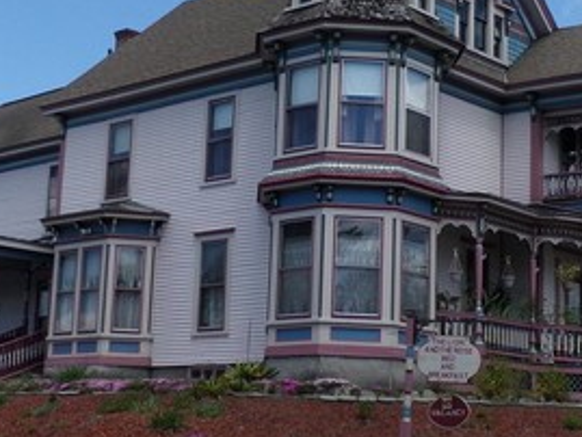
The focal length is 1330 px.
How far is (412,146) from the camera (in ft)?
92.8

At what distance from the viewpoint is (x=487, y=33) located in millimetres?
32485

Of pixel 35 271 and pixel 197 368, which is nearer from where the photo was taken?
pixel 197 368

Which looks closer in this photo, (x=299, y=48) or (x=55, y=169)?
(x=299, y=48)

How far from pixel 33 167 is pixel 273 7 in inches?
372

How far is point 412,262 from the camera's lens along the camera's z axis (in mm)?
27788

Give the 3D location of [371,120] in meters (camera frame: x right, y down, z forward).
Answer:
(1.68, -2.07, 27.85)

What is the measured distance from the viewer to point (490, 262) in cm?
3136

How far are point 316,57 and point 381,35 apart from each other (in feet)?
4.87

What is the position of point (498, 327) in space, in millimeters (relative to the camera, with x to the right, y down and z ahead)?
(4366, 2283, 28238)

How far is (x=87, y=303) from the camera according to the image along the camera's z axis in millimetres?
31469

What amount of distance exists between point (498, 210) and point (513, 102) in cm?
441

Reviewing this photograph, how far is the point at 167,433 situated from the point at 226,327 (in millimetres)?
5888

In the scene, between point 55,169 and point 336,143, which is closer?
point 336,143

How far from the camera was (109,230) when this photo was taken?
31.3 m

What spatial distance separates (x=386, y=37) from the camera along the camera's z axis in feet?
91.5

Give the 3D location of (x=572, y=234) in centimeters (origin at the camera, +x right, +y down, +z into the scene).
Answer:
(630, 35, 2992)

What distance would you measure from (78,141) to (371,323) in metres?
11.4

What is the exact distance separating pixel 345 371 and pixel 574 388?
5410 millimetres

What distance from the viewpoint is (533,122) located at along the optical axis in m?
31.7

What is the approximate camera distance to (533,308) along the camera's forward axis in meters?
29.3
